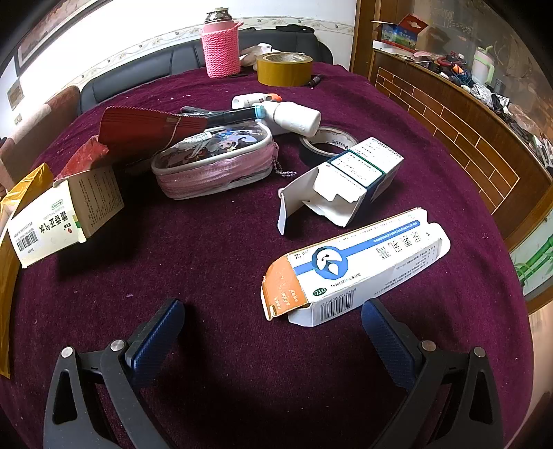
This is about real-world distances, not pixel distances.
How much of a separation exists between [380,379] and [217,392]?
3.46 inches

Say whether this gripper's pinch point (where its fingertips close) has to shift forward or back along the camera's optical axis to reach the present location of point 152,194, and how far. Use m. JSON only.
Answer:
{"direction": "forward", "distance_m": 0.033}

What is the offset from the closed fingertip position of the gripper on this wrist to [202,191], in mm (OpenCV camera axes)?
(-53, -70, 16)

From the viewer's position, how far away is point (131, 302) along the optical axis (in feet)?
0.361

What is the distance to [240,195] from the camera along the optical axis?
15.7 cm

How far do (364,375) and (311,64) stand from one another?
0.442m

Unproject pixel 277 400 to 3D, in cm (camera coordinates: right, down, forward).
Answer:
(0.2, 8.2, 8.4)

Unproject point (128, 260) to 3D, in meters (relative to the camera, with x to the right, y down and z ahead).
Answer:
(-0.105, 0.016, 0.127)

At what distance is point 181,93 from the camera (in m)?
0.320

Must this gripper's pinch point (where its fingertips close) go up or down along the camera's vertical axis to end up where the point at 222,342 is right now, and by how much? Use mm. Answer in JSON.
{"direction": "down", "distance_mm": 19}

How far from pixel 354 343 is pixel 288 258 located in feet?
0.197

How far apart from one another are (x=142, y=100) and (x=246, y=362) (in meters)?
0.525

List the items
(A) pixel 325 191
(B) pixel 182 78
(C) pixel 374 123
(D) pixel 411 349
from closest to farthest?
1. (D) pixel 411 349
2. (A) pixel 325 191
3. (C) pixel 374 123
4. (B) pixel 182 78

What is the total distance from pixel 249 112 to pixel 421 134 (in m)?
0.243

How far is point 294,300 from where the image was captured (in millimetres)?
97

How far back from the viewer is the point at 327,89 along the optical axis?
30.2 cm

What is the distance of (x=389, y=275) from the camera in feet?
0.350

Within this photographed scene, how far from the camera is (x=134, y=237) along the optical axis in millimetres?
137

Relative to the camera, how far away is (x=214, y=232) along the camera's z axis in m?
0.139

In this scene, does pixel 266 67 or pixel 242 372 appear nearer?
pixel 242 372

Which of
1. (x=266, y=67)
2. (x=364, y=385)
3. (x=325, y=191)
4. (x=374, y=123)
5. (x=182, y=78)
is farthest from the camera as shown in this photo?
(x=182, y=78)

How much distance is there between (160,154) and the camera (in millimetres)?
141

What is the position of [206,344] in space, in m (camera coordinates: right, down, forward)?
(-0.036, 0.057, 0.100)

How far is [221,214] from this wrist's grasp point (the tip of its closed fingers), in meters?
0.068

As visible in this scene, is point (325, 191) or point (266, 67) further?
point (266, 67)

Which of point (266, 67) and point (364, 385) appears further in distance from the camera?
point (266, 67)

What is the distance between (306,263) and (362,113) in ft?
0.868
